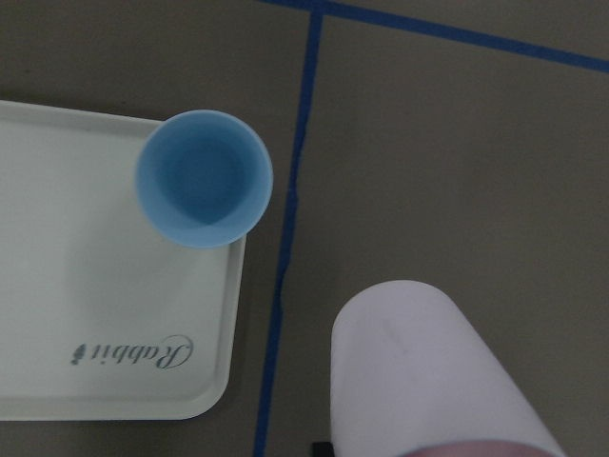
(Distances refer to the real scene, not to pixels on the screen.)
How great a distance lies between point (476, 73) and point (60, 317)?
0.375m

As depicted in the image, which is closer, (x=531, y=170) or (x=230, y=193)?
(x=230, y=193)

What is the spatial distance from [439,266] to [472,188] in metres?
0.072

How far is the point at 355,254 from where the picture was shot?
14.39 inches

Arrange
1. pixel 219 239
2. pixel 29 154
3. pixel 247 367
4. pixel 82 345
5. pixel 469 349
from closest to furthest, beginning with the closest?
pixel 469 349 < pixel 219 239 < pixel 29 154 < pixel 82 345 < pixel 247 367

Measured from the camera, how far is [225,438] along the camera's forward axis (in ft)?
1.195

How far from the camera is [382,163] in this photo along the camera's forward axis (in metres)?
0.359

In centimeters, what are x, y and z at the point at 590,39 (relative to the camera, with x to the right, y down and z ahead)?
(24.7, -16.6, 38.0)

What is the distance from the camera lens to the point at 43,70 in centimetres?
29.9

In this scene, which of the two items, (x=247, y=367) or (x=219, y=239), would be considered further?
(x=247, y=367)

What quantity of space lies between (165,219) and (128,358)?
0.139 m

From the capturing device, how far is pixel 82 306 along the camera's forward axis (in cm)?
32.4

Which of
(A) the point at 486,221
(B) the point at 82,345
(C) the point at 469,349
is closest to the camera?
(C) the point at 469,349

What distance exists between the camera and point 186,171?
32.1cm

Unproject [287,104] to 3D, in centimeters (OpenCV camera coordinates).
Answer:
(-1.3, -9.6, 33.6)

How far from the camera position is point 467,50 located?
359mm

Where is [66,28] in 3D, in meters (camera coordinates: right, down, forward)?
(-0.162, -0.137, 0.298)

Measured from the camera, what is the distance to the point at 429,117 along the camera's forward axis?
14.22 inches

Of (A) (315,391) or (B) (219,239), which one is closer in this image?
(B) (219,239)

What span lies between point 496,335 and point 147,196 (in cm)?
32.7

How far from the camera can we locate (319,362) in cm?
37.3

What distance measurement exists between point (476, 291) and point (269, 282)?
18.6 centimetres

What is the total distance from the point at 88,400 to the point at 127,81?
238mm
